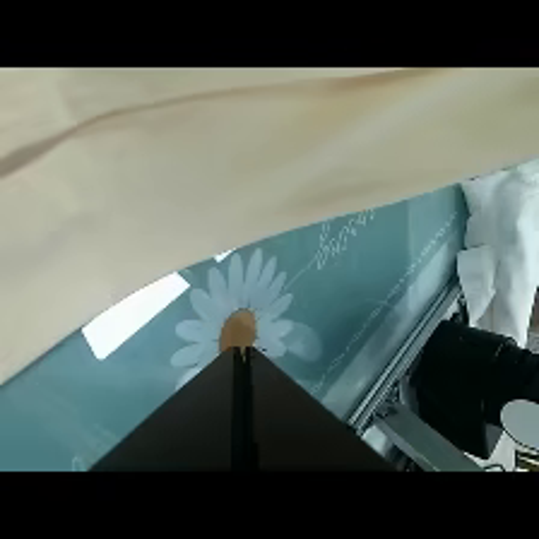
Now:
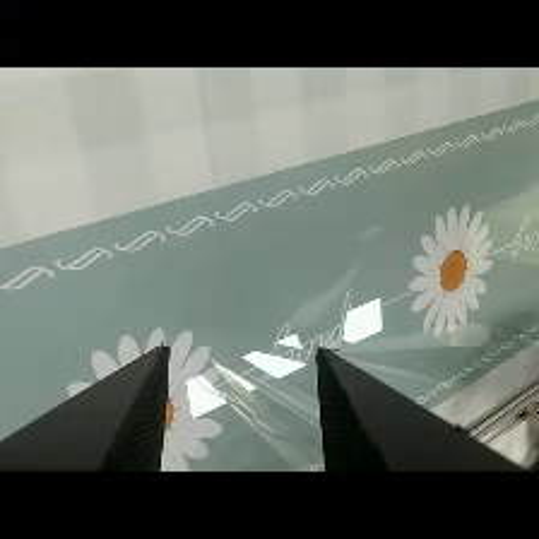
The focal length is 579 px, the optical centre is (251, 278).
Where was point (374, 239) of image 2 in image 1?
[97, 370]
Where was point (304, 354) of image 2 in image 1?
out of view
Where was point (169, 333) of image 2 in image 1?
out of view
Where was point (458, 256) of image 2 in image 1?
[241, 314]
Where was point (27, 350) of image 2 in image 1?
out of view
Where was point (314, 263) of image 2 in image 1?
[0, 457]
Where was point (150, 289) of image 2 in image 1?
out of view
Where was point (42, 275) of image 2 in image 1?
out of view
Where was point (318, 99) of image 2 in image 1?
out of view
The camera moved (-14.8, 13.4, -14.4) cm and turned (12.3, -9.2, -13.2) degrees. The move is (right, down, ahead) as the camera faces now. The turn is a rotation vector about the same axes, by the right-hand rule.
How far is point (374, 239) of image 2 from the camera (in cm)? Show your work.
In image 1: (97, 370)
Lens distortion: small
Without the rotation = (97, 370) rotated by (-12.3, 9.2, 13.2) degrees = (156, 469)
Parallax in y = 469 - 239 = 230 px
Pixels from centre = 469 - 278 = 191 px
Depth = (focal length * move down - pixels from centre * move ahead) / parallax = (579 * 13.4 - 191 * (-14.4)) / 230 = (7758.6 - (-2750.4)) / 230 = 10509 / 230 = 45.7 cm
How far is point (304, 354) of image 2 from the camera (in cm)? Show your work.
In image 1: out of view, so can't triangulate
Estimated depth: about 43.8 cm
